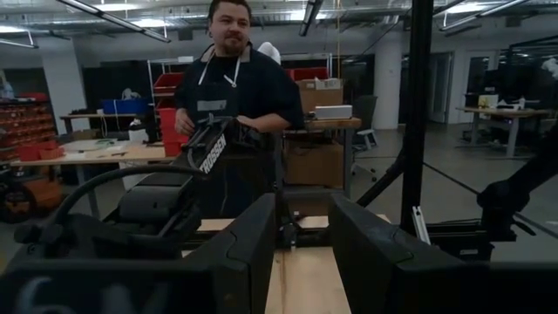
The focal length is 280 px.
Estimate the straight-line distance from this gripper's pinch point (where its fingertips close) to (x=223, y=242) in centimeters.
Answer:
4.8

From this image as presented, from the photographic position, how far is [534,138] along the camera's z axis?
185.77 inches

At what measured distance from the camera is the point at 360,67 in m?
5.453

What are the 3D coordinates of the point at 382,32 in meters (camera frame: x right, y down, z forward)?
(1.951, -2.458, 5.402)

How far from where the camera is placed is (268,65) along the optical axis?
1.178 metres

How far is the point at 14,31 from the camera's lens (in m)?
4.913

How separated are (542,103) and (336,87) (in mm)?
4492

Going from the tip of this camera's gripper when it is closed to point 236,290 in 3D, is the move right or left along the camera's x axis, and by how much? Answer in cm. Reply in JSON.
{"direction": "left", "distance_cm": 1.8}

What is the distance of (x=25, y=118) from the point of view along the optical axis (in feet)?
12.263

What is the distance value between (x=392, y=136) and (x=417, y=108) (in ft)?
17.515

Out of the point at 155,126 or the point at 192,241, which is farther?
the point at 155,126

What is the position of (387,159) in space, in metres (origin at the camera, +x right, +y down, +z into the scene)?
(1.696, -0.019, 4.485)

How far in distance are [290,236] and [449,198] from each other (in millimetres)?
2975

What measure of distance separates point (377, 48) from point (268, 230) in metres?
6.079

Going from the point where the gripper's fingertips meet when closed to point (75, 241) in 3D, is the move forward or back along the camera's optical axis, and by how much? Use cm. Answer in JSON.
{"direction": "forward", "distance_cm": 8.3}

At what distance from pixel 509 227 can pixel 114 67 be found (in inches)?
233.68

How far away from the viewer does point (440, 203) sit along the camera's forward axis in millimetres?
2979

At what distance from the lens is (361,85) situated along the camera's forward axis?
18.036 ft

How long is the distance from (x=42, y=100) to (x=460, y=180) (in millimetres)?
6102

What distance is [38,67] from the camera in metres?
5.029

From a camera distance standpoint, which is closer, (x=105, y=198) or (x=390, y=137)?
(x=105, y=198)

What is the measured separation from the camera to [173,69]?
5115 mm

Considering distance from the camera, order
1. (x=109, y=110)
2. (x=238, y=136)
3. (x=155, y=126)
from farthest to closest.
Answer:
(x=109, y=110)
(x=155, y=126)
(x=238, y=136)

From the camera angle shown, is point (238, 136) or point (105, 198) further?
point (105, 198)

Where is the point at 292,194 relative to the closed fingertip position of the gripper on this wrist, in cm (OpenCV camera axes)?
(9.6, 29.0, 248.8)

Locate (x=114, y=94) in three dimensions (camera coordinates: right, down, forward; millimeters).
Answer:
(-3020, -1194, 5086)

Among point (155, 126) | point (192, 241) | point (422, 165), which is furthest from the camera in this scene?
point (155, 126)
